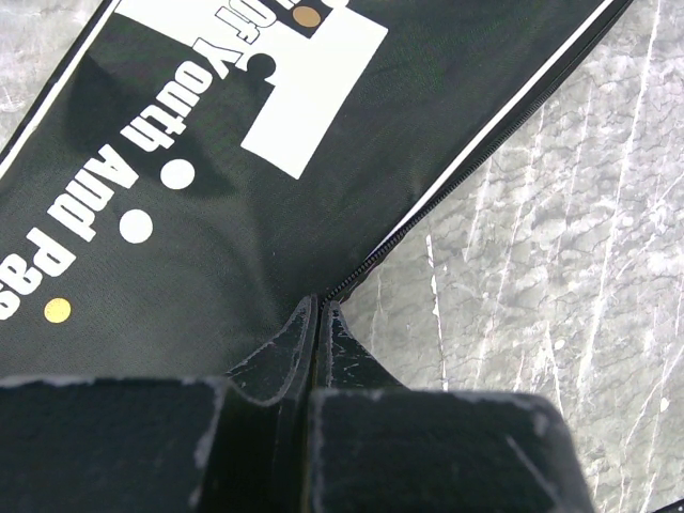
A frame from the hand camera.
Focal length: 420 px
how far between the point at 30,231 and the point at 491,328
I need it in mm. The direct distance between the point at 30,231 and the point at 491,328 works out to 234 millimetres.
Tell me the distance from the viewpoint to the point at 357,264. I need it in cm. Relative to the camera, the point at 357,264 sits at a depth of 18.7 centimetres.
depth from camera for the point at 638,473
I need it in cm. The camera sees the point at 638,473 at a depth of 28.7 centimetres.
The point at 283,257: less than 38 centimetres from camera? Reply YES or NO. YES
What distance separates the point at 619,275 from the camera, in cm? From the viewpoint of this photo, the point at 619,275 is 27.9 centimetres away.
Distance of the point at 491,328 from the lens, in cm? The distance from the camera to the point at 491,328 is 24.8 centimetres.
